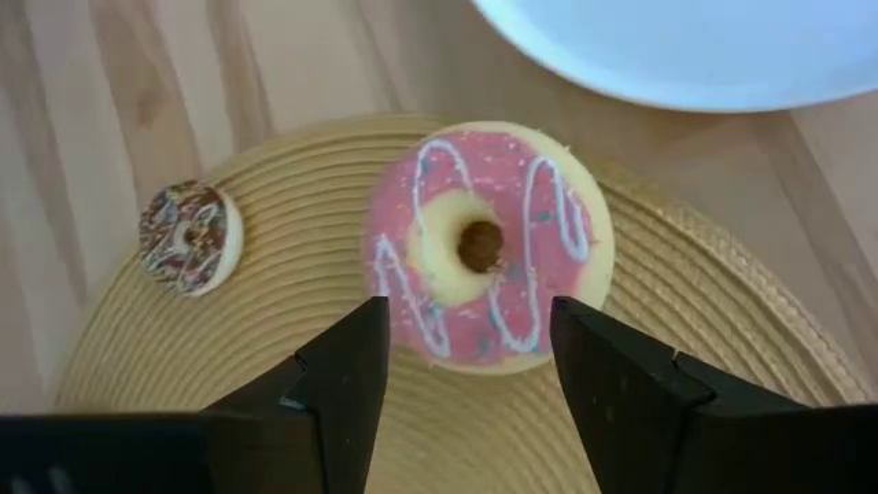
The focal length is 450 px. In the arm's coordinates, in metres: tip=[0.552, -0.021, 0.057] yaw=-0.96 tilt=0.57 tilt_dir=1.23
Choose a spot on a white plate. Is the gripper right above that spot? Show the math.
White plate: at (703, 55)
Where the gripper would land: (503, 315)
Offset right in the picture ≈ 0.062 m
Offset up in the picture ≈ 0.083 m
Picture right, in the arm's axes = (cos(yaw), sin(yaw)) = (cos(-0.96), sin(-0.96)) = (0.574, -0.819)
Picture up, in the arm's axes = (-sin(yaw), cos(yaw)) = (0.819, 0.574)
Move = offset right · picture right + offset up · picture up = 0.062 · (0.574, -0.819) + 0.083 · (0.819, 0.574) = (0.104, -0.003) m
Goal = tip + move = (0.552, -0.021) + (0.104, -0.003) = (0.656, -0.024) m
Length of the move = √(0.104² + (-0.003)²) = 0.104 m
Lined up (within 0.02 m)? 0.104 ≥ 0.02, so no
